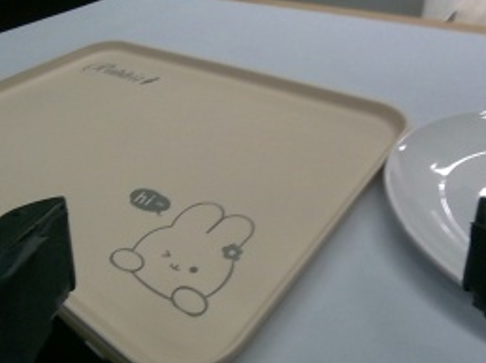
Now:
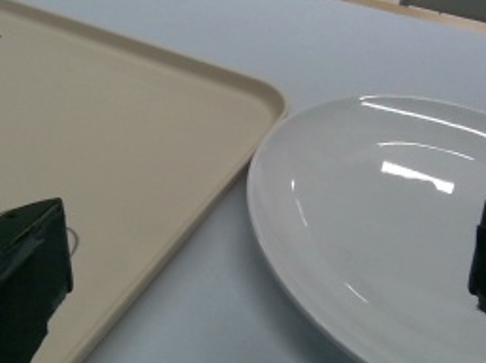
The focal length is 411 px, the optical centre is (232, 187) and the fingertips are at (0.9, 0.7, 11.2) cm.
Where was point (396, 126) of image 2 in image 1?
out of view
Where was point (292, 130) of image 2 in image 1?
[418, 141]
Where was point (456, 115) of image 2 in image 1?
out of view
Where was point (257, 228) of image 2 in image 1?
[398, 213]
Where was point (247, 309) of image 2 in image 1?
[396, 277]
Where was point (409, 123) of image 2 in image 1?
out of view
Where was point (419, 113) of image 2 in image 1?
out of view
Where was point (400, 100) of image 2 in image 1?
out of view
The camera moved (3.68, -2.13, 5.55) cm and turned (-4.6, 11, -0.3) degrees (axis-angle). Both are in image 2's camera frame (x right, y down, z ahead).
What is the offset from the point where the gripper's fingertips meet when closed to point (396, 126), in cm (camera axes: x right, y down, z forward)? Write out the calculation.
Same point in image 1: out of view, so can't triangulate
Depth ≈ 26.4 cm
Right of the camera = (x − centre x) × depth ÷ focal length = (396 − 232) × 26.4 ÷ 411 = 10.5 cm
Down from the camera = (y − centre y) × depth ÷ focal length = (126 − 187) × 26.4 ÷ 411 = -3.9 cm
Offset = (right, down, depth) − fingertips = (10.5, -3.9, 26.4) − (0.9, 0.7, 11.2) = (9.6, -4.6, 15.2) cm
Between the fingers? no
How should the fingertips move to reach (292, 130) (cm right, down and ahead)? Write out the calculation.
Same point in image 1: (418, 141)
Lens distortion: small
With the camera's turn undone = (418, 141) rotated by (4.6, -11, 0.3) degrees = (331, 112)
Shift in x = 331 − 292 = 39 px
Pixels from centre = 331 − 232 = 99 px
Depth = (focal length × move right − pixels from centre × move ahead) ÷ shift = (411 × 3.68 − 99 × 5.55) ÷ 39 = (1512.48 − 549.45) ÷ 39 = 963.03 ÷ 39 = 24.7 cm
Right of the camera = (x − centre x) × depth ÷ focal length = (292 − 232) × 24.7 ÷ 411 = 3.6 cm
Down from the camera = (y − centre y) × depth ÷ focal length = (130 − 187) × 24.7 ÷ 411 = -3.4 cm
Offset = (right, down, depth) − fingertips = (3.6, -3.4, 24.7) − (0.9, 0.7, 11.2) = (2.7, -4.1, 13.5) cm
Between the fingers? no
